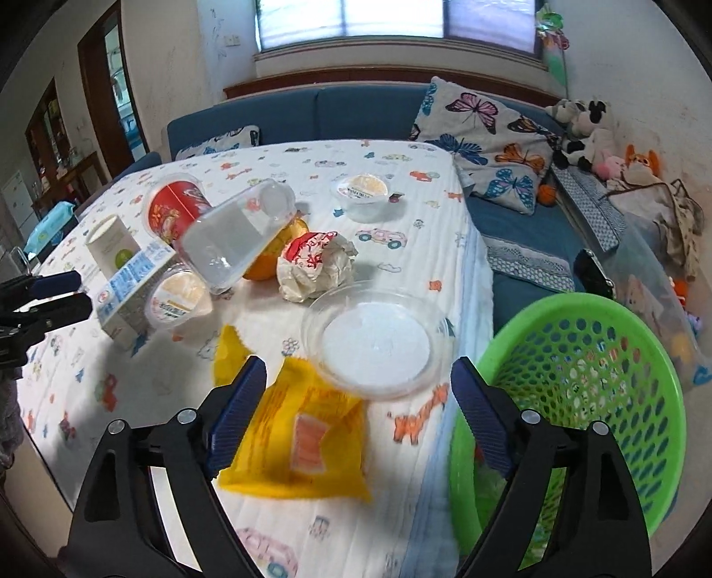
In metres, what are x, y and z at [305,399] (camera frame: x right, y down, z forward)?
(-0.030, 0.063, 0.142)

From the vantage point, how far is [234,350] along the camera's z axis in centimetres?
12.8

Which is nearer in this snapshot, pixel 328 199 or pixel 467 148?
pixel 328 199

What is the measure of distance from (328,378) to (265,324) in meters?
0.08

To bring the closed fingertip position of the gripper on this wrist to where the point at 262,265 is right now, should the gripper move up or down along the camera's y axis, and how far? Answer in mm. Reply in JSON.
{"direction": "up", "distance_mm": 54}

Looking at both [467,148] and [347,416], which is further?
[467,148]

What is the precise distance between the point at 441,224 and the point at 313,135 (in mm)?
1114

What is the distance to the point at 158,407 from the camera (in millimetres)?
155

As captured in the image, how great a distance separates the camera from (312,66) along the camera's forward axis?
1.42m

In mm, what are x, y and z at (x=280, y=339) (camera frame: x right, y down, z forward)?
(-58, 39, 197)

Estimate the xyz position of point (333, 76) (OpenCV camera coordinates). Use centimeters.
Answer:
(-13.8, -113.4, 115.4)

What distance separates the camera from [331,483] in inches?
4.40

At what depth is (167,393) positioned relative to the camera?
164 millimetres

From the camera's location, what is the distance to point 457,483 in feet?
0.39

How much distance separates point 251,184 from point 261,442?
0.38 m

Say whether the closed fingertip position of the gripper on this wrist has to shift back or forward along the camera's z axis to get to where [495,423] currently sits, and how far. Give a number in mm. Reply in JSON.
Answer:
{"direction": "back", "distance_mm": 60}

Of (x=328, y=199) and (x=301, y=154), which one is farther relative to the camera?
(x=301, y=154)

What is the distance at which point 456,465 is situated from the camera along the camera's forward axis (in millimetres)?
126

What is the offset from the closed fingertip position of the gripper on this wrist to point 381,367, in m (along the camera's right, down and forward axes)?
(0.014, 0.017, 0.049)

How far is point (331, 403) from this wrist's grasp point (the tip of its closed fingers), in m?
0.04

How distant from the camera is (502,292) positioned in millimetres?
592

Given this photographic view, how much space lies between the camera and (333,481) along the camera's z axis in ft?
0.37

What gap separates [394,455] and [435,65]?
1944mm

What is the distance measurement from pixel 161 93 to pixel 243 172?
1.71 m

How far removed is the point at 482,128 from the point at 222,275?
3.476 ft

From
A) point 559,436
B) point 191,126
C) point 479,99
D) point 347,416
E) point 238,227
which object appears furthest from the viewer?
point 191,126

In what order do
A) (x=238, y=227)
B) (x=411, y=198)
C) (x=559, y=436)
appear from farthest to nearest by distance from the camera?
(x=411, y=198), (x=238, y=227), (x=559, y=436)
